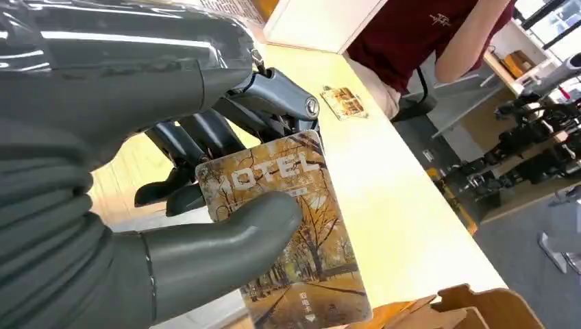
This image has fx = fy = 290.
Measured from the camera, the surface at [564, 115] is 161 cm away.
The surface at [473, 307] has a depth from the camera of 17 cm.
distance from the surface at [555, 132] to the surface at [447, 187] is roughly 79 cm
